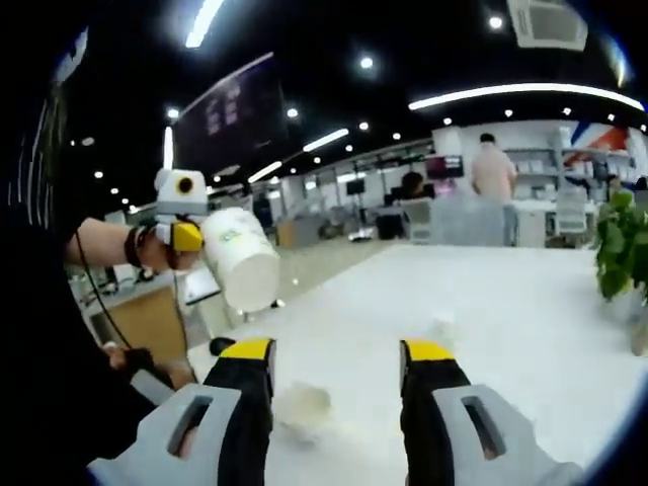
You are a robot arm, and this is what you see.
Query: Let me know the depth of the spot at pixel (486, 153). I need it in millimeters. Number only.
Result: 1741
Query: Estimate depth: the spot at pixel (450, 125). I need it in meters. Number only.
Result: 4.01
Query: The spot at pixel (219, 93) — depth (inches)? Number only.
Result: 21
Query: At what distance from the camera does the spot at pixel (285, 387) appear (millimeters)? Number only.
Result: 351
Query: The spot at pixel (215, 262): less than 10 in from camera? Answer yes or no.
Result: yes
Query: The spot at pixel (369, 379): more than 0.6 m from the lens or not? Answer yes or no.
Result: no
